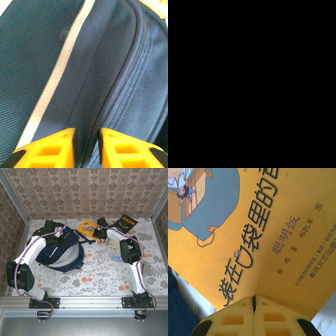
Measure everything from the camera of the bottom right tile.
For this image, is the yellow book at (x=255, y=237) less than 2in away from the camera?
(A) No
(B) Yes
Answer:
A
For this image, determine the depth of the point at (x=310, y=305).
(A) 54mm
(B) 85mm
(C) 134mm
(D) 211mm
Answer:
B
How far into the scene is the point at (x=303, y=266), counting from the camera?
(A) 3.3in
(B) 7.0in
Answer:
A
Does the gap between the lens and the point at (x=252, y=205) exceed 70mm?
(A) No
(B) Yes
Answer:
B
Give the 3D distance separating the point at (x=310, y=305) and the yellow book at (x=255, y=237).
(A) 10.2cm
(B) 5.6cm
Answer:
B
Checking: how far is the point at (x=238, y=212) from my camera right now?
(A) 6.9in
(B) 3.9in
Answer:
B
